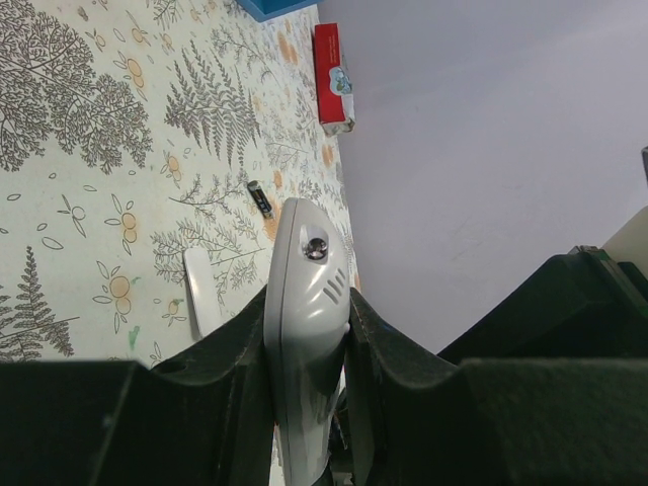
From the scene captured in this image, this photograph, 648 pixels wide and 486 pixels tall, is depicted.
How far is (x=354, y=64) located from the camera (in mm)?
792

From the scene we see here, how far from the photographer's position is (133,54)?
0.236m

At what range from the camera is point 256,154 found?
388 mm

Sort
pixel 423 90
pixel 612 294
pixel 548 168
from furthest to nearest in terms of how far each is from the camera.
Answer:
1. pixel 423 90
2. pixel 548 168
3. pixel 612 294

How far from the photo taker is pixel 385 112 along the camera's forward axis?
0.779 meters

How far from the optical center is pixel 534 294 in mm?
141

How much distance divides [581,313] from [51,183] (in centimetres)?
21.2

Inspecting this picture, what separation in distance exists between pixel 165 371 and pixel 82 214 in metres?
0.148

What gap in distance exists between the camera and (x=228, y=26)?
14.49 inches

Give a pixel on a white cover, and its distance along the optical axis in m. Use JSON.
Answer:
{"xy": [203, 294], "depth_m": 0.265}

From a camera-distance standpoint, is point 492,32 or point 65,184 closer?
point 65,184

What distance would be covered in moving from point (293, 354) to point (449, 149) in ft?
2.392

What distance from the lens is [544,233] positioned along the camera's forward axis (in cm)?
70.3

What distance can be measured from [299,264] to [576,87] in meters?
0.783

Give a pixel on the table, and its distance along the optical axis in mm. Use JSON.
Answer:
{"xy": [81, 203], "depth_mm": 186}

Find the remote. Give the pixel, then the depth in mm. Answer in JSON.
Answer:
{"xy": [304, 273], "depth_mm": 99}

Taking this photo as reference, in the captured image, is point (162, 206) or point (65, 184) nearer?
point (65, 184)

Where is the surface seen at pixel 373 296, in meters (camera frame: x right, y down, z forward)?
(0.116, 0.100, 0.806)

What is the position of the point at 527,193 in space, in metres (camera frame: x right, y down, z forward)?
(0.379, -0.095, 0.708)

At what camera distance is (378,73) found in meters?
0.778
